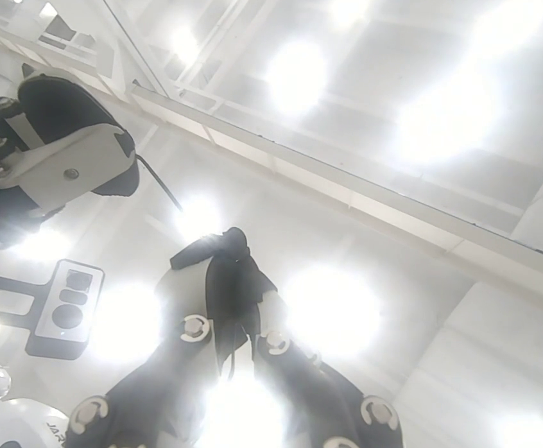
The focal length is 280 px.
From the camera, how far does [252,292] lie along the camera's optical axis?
128mm

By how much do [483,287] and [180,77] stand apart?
3796 millimetres

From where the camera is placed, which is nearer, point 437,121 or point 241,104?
point 437,121

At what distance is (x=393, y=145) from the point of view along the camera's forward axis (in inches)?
122.53

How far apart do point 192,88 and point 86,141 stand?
150.38 inches

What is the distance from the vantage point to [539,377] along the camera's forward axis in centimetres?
188.2

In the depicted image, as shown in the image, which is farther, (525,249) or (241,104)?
(241,104)

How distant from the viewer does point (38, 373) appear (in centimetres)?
330.0

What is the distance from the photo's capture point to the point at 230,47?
12.246 ft

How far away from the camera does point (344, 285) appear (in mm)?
2851

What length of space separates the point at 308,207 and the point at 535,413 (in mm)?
2390

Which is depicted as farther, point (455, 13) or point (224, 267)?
point (455, 13)

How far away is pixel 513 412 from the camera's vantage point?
1803mm

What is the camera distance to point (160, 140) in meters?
4.015

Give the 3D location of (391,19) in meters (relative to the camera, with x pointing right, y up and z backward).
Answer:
(1.290, 2.203, -3.764)

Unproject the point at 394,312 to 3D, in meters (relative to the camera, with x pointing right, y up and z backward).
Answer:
(1.148, -0.867, -2.762)

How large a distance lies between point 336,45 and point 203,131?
196.2cm
